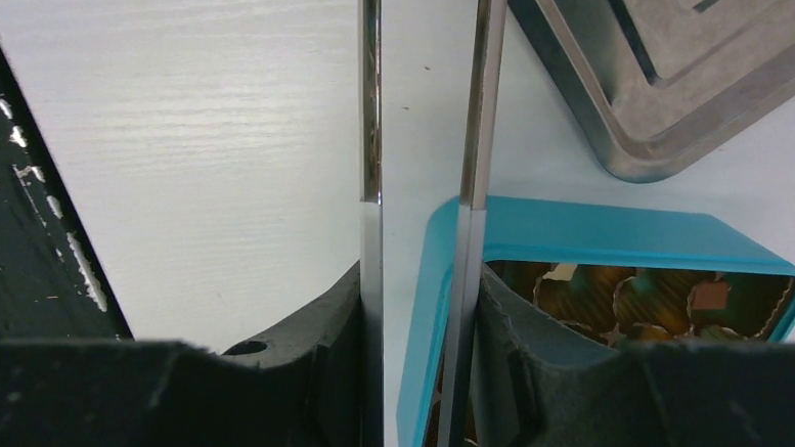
If the photo were rotated 90 degrees clockwise, which would be further left: the brown celled insert at (623, 304) or the teal box lid at (539, 231)?
the brown celled insert
Was the camera aimed too far right to have the teal box lid at (539, 231) centred?
no
